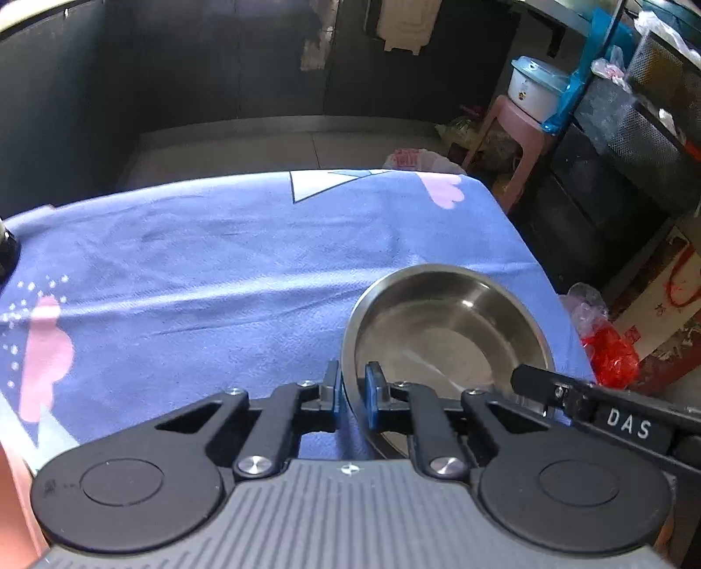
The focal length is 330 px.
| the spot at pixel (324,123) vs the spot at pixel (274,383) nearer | spot at pixel (274,383) |
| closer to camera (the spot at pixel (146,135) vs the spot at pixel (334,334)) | spot at pixel (334,334) |
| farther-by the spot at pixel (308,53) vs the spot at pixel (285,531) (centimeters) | 90.0 |
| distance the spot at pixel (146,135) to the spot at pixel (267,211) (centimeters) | 122.3 |
